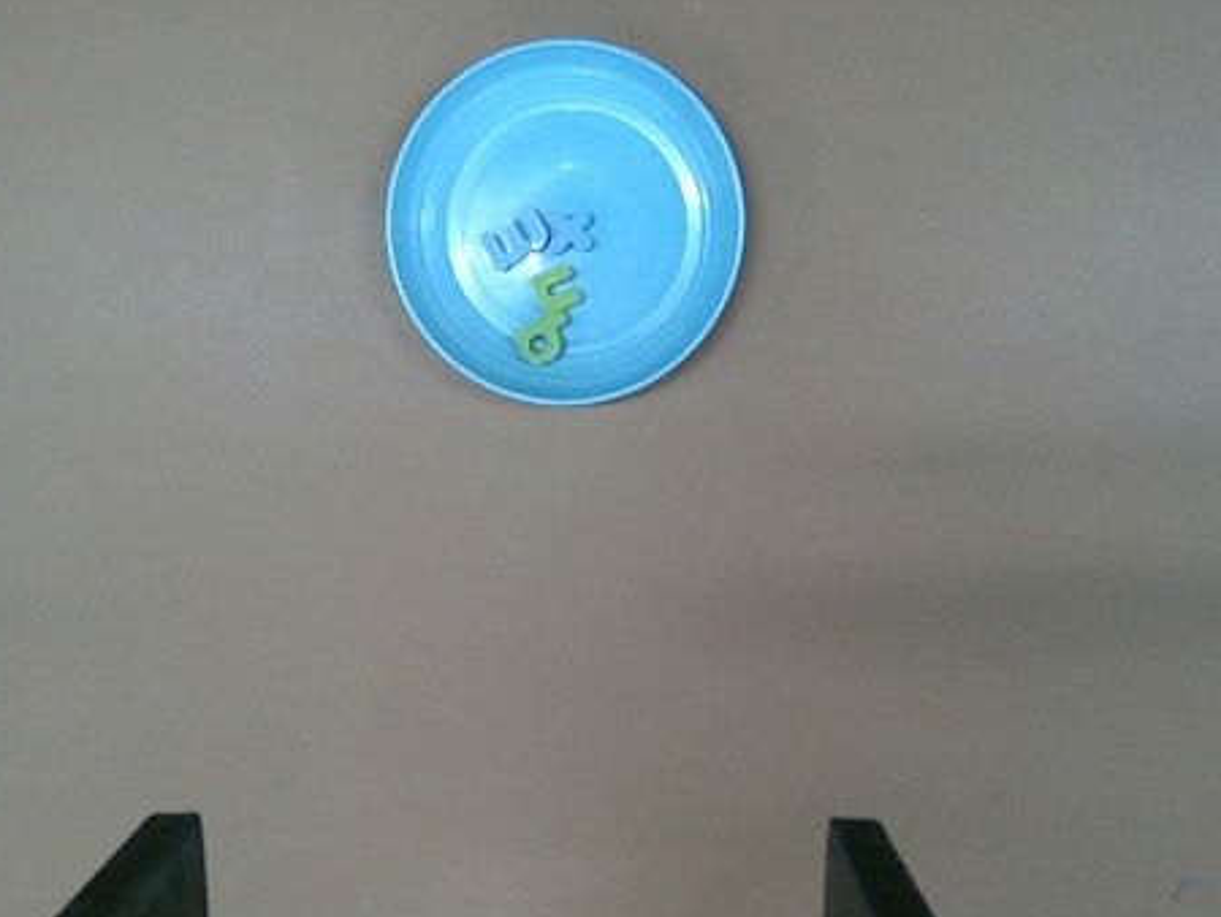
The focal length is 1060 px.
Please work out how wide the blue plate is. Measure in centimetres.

around 19.7 cm

